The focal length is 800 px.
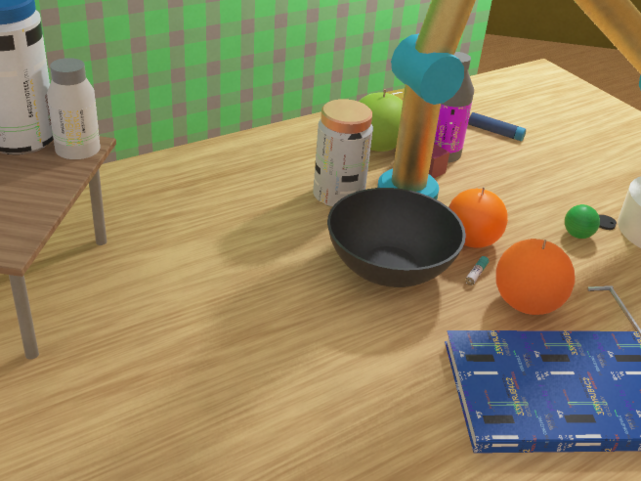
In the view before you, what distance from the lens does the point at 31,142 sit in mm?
762

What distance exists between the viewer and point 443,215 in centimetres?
87.1

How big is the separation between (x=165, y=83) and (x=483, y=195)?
0.519 meters

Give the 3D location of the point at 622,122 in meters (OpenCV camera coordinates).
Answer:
(0.448, -0.174, 1.174)

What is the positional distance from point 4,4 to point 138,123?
1.565 ft

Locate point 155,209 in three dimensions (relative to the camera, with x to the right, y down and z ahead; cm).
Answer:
(-18.7, -3.5, 91.7)

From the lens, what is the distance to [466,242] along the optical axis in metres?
0.881

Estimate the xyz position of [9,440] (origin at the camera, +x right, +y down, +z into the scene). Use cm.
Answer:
(-25.0, 16.0, 65.3)

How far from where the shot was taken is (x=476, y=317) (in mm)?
808

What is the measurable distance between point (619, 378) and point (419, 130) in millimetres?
329

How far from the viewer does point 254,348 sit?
2.469 ft

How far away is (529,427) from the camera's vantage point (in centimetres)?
67.8

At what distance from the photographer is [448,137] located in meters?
1.022

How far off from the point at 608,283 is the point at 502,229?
12.8cm

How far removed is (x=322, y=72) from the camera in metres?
1.301

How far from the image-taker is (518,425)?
2.228 feet

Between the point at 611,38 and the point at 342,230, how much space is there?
0.368m
